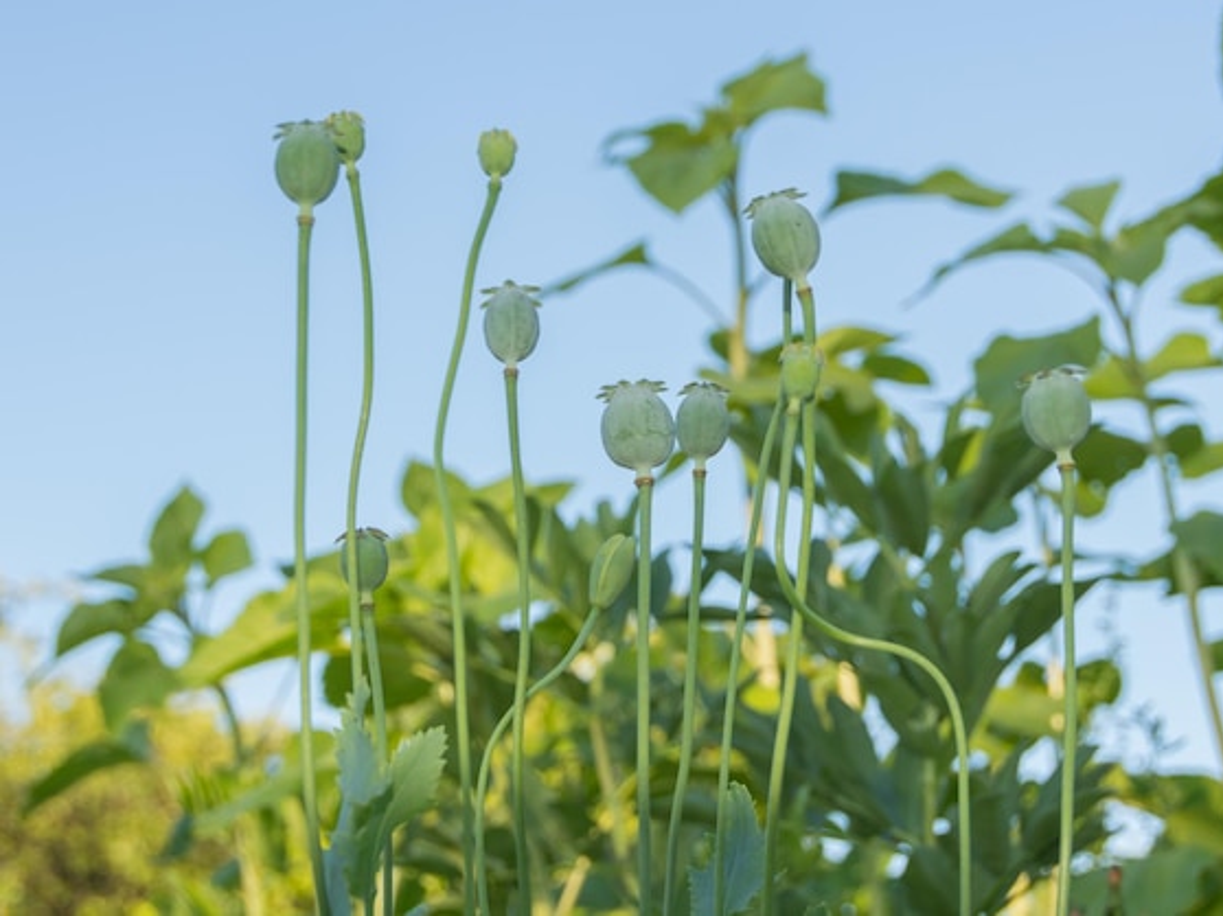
measured depth of the curved stem at pixel (299, 559) (metres)	1.33
the green seed pod at pixel (636, 426) width across (metres)	0.04
the thin green stem at pixel (362, 408) observed depth (metres)	1.39
